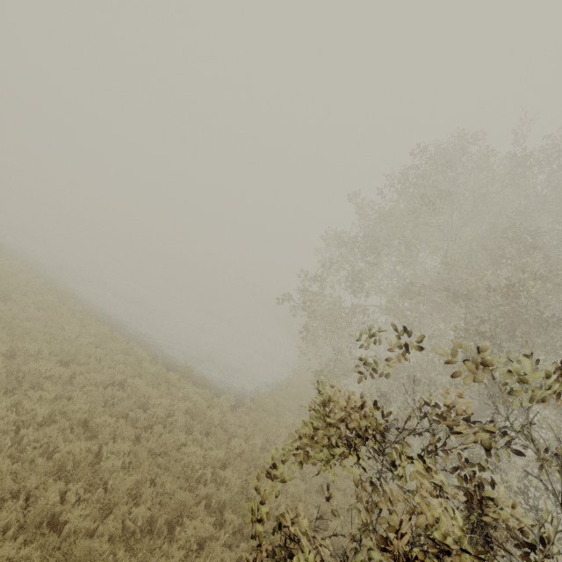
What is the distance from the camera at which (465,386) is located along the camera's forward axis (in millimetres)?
8344

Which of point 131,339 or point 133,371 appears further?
point 131,339

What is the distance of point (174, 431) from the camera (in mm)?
8406

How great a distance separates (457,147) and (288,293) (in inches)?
445

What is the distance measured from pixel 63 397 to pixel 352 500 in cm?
893

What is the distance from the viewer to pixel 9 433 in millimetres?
5820

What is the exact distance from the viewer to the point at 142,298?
67.9 ft

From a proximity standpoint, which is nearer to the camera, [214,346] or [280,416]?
[280,416]

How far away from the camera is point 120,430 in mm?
7219

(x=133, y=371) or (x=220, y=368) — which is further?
(x=220, y=368)

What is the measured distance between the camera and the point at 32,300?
11.5m

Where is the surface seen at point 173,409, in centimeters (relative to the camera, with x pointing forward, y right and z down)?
(917, -351, 420)

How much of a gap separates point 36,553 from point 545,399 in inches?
277

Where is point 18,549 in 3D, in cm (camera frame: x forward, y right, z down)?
(450, -420, 430)

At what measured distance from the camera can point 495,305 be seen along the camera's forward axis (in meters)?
8.57

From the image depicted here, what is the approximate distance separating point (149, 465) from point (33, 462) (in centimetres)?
239

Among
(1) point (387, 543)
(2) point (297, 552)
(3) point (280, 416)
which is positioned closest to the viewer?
(1) point (387, 543)

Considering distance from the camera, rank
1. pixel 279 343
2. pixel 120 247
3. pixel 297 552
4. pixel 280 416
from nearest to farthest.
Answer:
pixel 297 552 → pixel 280 416 → pixel 279 343 → pixel 120 247

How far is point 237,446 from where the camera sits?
8.80 m

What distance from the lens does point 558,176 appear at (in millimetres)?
12570

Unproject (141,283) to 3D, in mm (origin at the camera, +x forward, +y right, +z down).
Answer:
(24969, -12367, 195)
